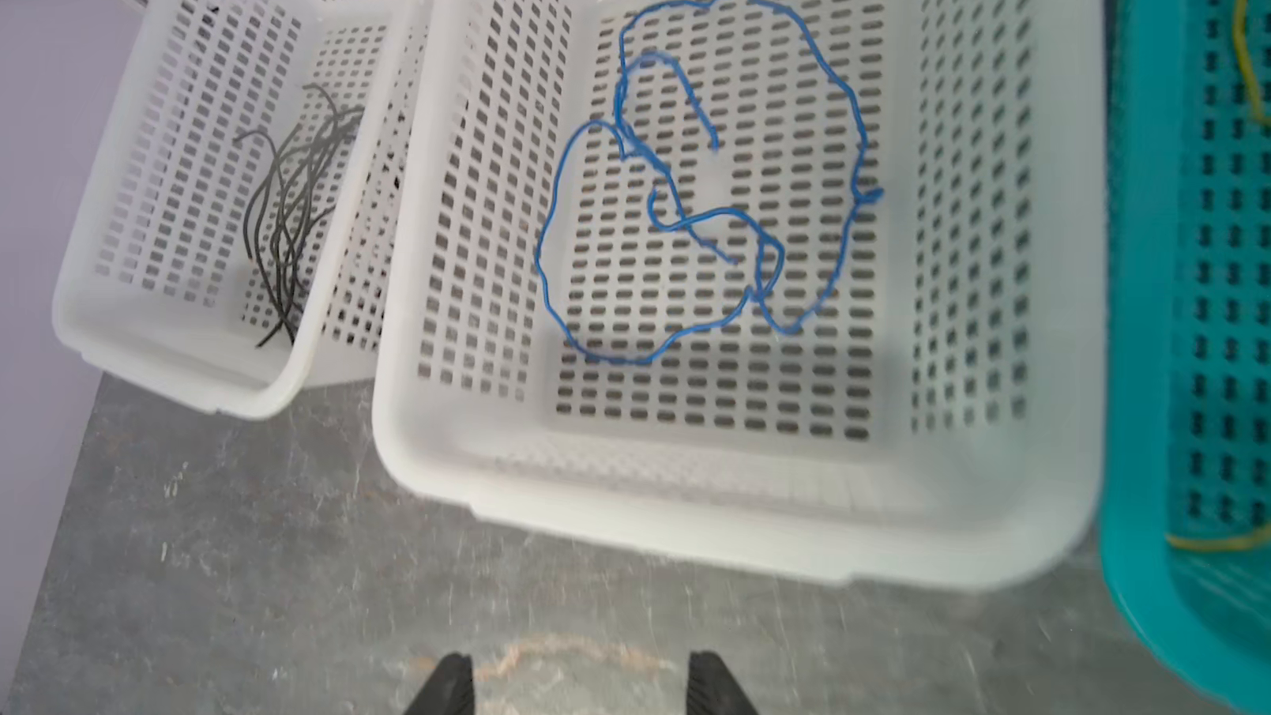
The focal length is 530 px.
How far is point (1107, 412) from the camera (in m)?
0.15
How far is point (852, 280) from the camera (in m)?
0.27
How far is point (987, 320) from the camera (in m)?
0.19
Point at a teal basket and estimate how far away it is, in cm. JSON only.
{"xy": [1194, 369], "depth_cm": 22.0}
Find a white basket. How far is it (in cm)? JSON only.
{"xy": [889, 445], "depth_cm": 25.3}
